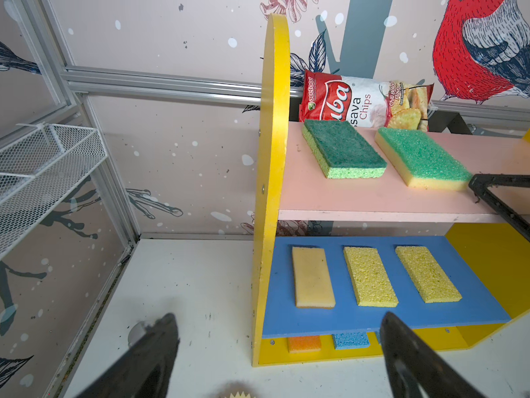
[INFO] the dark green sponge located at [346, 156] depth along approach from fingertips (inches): 7
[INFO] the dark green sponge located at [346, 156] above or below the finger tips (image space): above
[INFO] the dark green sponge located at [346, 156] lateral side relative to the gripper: right
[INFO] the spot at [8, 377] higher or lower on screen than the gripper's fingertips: lower
